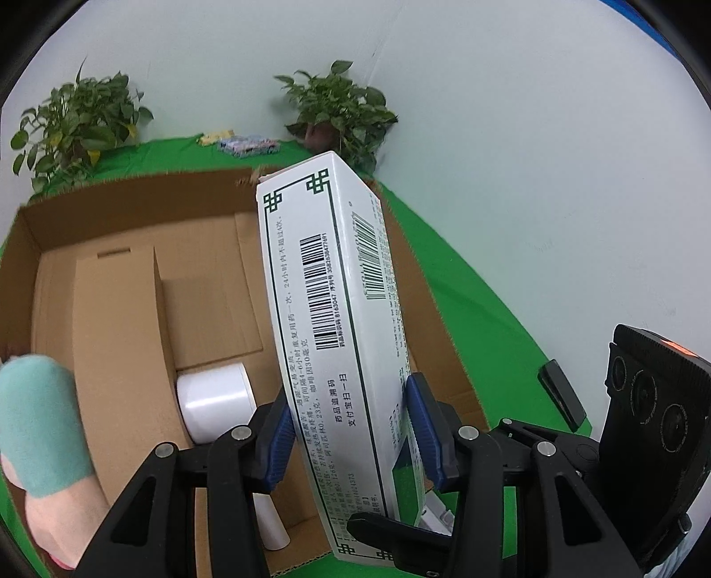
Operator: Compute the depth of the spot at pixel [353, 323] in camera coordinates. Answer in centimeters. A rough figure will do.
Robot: 9 centimeters
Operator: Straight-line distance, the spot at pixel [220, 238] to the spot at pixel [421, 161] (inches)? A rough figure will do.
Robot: 28 inches
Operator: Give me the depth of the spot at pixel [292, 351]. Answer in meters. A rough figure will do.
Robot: 0.10 meters
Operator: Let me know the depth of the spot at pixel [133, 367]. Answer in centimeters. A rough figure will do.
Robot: 14 centimeters
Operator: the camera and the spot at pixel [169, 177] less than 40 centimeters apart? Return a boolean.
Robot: true
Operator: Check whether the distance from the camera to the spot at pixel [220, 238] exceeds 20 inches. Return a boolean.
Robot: false
